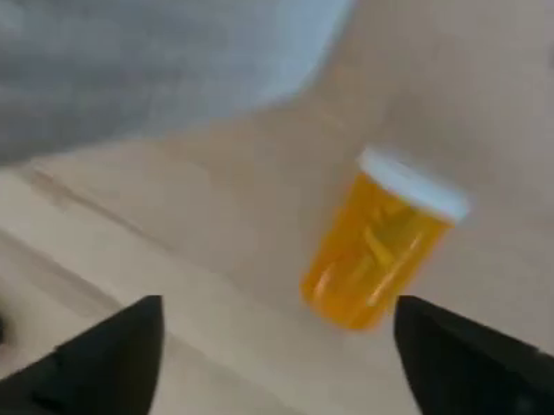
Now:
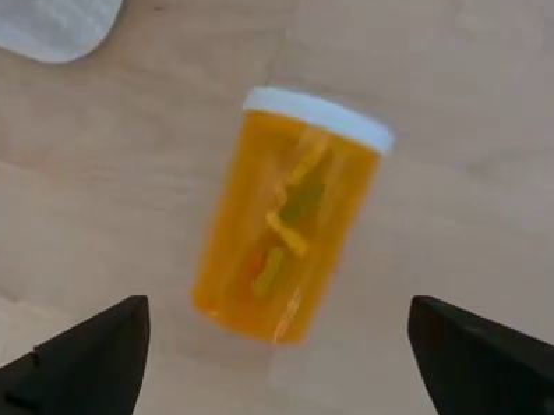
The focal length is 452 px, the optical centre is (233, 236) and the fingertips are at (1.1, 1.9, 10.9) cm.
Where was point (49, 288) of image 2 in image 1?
[199, 251]
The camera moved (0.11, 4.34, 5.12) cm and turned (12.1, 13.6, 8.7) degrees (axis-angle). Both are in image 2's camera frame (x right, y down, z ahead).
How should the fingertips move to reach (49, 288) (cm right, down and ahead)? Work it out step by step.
In image 1: (199, 251)
Lens distortion: small
With the camera's turn undone = (199, 251) rotated by (-12.1, -13.6, -8.7) degrees = (95, 366)
Disparity in y = 366 - 288 = 78 px
Pixels from centre = 366 - 236 = 130 px
Depth = (focal length × move down - pixels from centre × move ahead) / disparity = (452 × 4.34 - 130 × 5.12) / 78 = (1961.68 - 665.6) / 78 = 1296.08 / 78 = 16.6 cm
Right of the camera = (x - centre x) × depth / focal length = (49 - 233) × 16.6 / 452 = -6.8 cm
Down from the camera = (y - centre y) × depth / focal length = (288 - 236) × 16.6 / 452 = 1.9 cm
Offset = (right, down, depth) - fingertips = (-6.8, 1.9, 16.6) - (1.1, 1.9, 10.9) = (-7.9, 0.0, 5.7) cm
Would closing now pinch that exact spot? no
